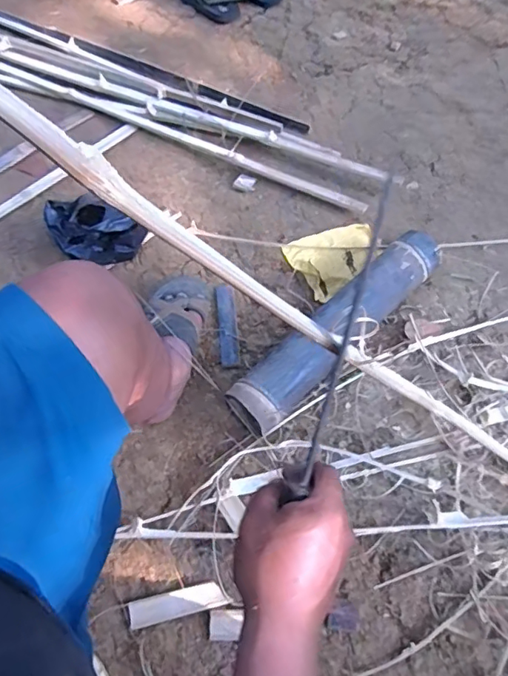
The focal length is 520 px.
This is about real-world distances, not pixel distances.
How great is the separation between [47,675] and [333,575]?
189mm

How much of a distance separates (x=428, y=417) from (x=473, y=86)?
965mm

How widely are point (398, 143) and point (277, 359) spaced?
0.687m

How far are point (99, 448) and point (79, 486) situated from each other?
0.112ft

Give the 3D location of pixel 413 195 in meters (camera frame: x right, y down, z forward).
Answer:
(0.347, -0.310, 1.128)

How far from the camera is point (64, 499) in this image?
41.3 centimetres

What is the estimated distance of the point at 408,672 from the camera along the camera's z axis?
0.695m

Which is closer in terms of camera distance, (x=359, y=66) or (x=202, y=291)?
(x=202, y=291)

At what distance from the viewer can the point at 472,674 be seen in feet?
2.292

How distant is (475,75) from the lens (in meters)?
1.371

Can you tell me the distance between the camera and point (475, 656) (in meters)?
0.707

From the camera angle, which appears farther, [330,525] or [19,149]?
[19,149]

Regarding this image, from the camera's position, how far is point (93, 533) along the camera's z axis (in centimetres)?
44.9

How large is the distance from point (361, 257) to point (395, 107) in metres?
0.500

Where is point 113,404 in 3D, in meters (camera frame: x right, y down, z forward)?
(-0.119, 0.056, 0.438)

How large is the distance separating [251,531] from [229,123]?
1.028m

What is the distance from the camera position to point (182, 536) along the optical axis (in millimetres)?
762

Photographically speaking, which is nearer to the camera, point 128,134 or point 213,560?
point 213,560

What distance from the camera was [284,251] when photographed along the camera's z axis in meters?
1.030

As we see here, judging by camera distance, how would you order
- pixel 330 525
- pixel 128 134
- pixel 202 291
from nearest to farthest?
1. pixel 330 525
2. pixel 202 291
3. pixel 128 134

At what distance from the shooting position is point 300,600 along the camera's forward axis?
1.139 feet

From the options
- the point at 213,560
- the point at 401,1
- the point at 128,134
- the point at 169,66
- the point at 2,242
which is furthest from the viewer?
the point at 401,1

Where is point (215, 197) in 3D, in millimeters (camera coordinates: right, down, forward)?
(-85, -308, 1130)
